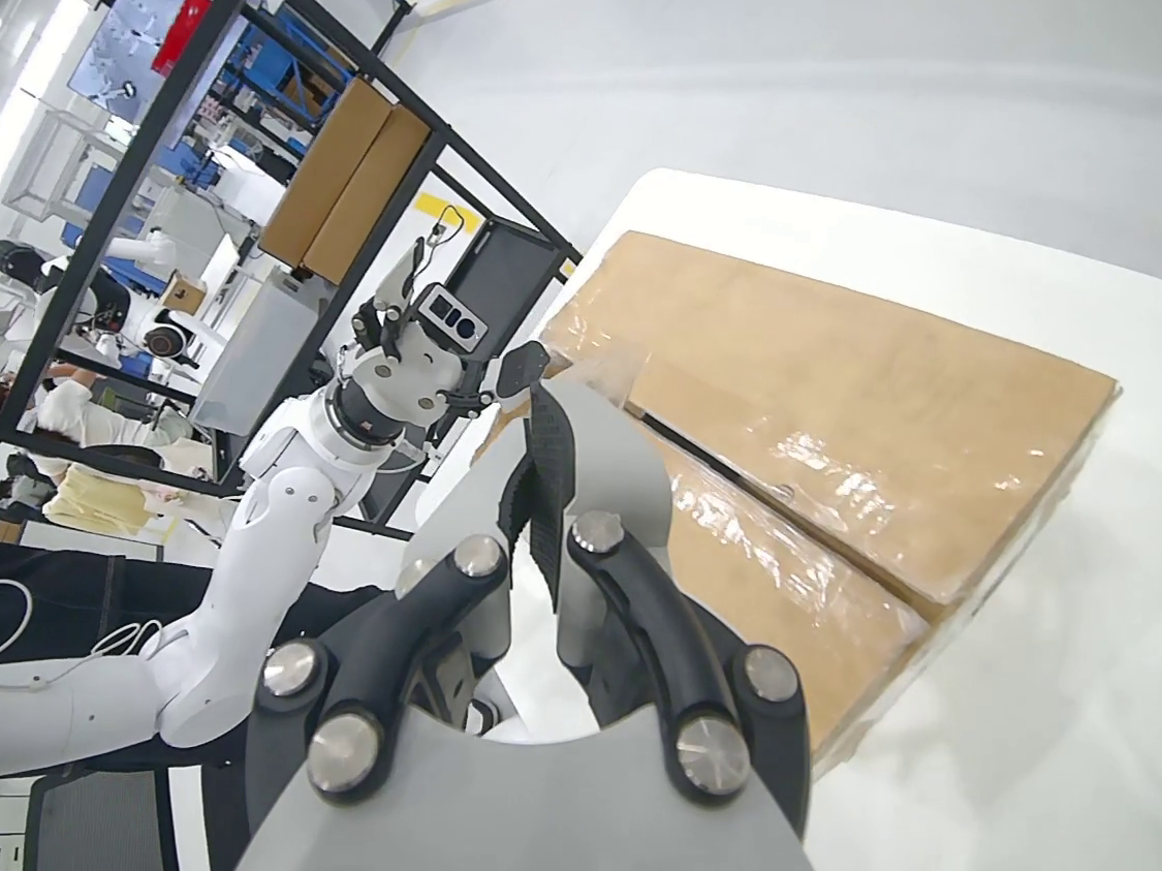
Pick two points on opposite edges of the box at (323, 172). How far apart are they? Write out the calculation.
Physical size ≈ 29.4 cm
Edge pixels: (274, 256), (374, 89)
Apparent size = √((374 - 274)² + (256 - 89)²) = 195 px
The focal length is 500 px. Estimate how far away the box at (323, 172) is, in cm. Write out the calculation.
Depth = focal length · physical size / apparent size = 500 · 29.4 / 195 = 75.4 cm
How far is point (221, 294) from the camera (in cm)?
213.3
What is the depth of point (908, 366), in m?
0.235
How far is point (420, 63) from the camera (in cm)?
264.6
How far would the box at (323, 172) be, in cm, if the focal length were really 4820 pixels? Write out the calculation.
Depth = focal length · physical size / apparent size = 4820 · 29.4 / 195 = 726.7 cm
